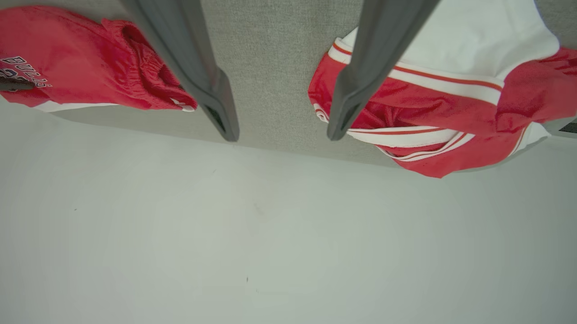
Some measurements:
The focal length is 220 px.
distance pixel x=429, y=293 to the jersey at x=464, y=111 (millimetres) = 467
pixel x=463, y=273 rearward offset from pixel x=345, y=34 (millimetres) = 270
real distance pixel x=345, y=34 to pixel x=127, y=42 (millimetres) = 218
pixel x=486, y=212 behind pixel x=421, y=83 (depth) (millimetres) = 312
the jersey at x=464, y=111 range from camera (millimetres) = 174
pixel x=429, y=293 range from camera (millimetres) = 455
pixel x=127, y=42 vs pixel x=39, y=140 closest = pixel x=127, y=42
